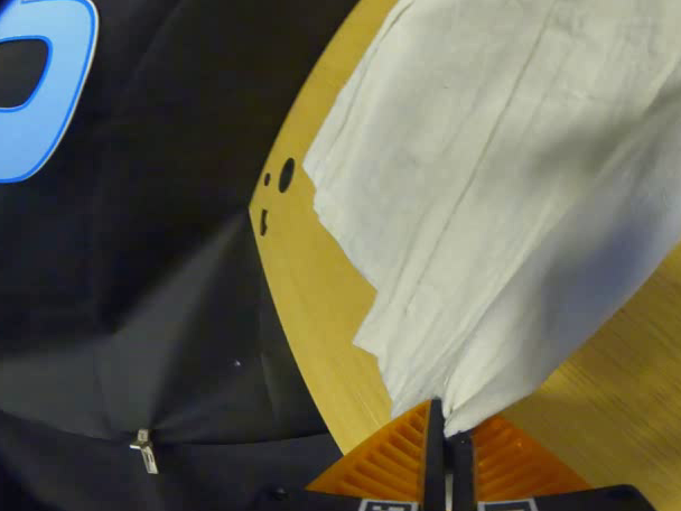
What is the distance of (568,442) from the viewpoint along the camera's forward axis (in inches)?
4.94

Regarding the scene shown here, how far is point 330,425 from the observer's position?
31.8 centimetres

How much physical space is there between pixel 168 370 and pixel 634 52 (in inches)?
30.91

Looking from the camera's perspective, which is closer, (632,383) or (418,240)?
(632,383)

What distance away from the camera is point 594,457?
112 millimetres

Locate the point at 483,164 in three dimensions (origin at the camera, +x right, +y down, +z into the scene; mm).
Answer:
(81, -61, 190)

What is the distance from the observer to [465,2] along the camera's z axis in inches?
8.72

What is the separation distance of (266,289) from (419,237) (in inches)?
20.57

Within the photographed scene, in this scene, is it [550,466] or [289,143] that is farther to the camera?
[289,143]

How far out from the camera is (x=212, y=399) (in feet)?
2.049

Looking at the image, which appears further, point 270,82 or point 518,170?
point 270,82

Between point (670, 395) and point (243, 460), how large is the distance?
705mm

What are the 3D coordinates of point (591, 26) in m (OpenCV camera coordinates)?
(0.125, -0.149, 0.123)

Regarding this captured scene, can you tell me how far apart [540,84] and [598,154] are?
2.55 inches

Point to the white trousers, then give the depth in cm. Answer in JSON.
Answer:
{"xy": [563, 139], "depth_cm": 14.5}

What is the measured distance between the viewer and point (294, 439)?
631mm

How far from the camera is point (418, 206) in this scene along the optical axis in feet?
0.782

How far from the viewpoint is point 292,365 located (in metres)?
0.694
